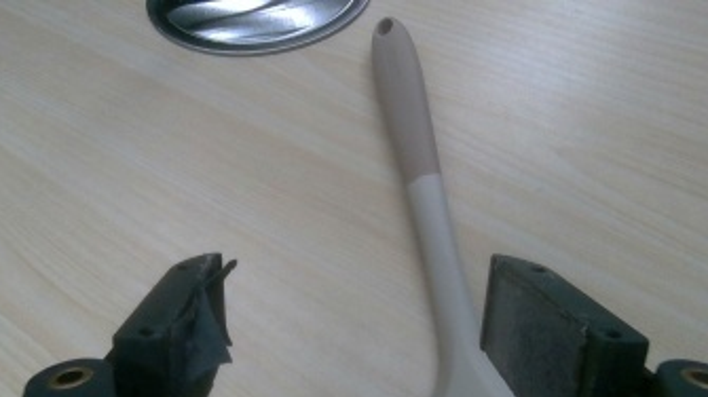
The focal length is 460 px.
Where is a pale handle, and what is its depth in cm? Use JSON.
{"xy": [396, 58], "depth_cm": 24.8}
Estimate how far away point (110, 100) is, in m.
0.254
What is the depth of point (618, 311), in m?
0.170
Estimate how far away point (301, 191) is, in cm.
21.1
